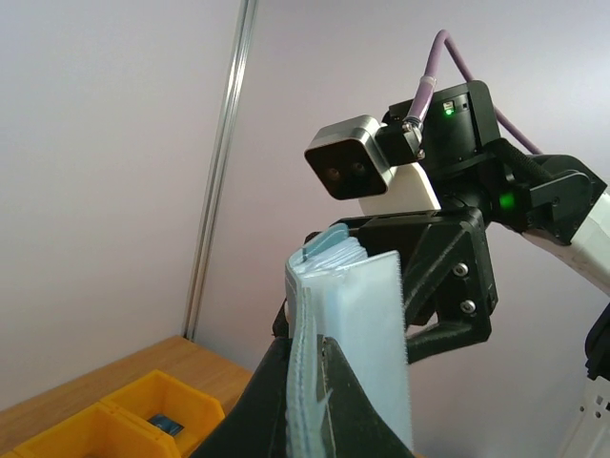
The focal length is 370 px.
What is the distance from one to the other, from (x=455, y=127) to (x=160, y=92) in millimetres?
636

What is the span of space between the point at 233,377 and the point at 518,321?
599 millimetres

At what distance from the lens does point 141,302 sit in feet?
2.725

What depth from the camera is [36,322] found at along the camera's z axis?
627 mm

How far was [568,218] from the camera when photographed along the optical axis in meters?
0.279

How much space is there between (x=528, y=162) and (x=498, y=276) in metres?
0.496

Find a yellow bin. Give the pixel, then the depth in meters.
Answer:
(115, 420), 0.541 meters

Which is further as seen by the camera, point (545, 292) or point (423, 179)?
point (545, 292)

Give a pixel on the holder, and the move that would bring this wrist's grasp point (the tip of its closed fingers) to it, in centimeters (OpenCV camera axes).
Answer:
[357,305], offset (1.8, -0.7, 2.9)

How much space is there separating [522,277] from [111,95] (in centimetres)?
79.8

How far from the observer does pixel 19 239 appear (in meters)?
0.568

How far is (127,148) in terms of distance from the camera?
27.38 inches

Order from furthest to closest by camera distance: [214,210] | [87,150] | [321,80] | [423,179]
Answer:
[214,210]
[321,80]
[87,150]
[423,179]

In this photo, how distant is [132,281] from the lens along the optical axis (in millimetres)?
792

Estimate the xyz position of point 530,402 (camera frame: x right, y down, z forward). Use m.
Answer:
(0.423, 0.325, 0.684)

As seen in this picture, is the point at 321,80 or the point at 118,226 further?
the point at 321,80

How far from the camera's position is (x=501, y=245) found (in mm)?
685

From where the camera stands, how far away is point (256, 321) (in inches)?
35.96

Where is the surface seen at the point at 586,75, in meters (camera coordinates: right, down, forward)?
(0.475, -0.250, 0.616)
